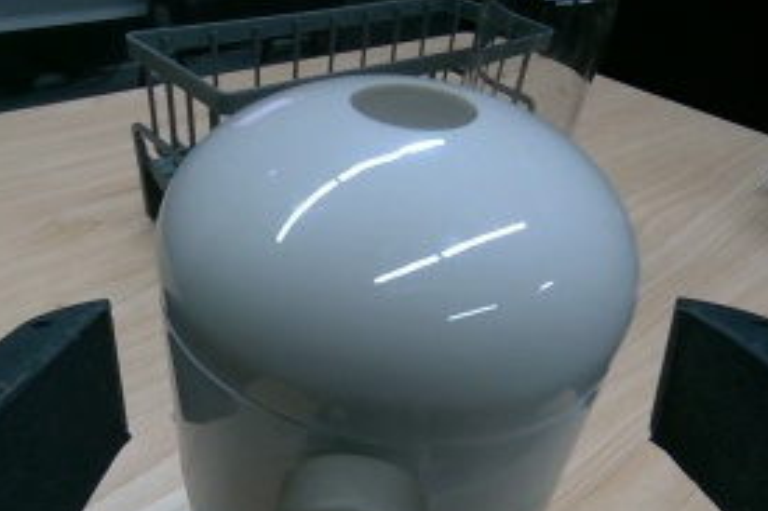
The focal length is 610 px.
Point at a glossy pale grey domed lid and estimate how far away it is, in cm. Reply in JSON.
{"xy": [400, 252], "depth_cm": 5.7}
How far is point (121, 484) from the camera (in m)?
0.220
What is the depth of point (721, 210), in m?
0.425
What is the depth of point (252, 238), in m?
0.061
